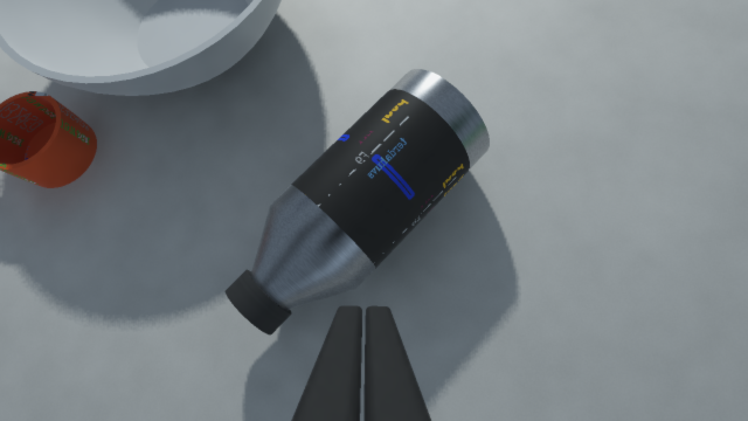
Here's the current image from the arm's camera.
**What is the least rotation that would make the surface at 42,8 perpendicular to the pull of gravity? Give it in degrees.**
59

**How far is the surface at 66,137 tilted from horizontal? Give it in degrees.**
89

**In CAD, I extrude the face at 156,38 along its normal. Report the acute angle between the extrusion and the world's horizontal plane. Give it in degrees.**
90

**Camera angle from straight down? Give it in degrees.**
20

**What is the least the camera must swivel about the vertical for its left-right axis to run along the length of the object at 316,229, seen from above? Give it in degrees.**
46

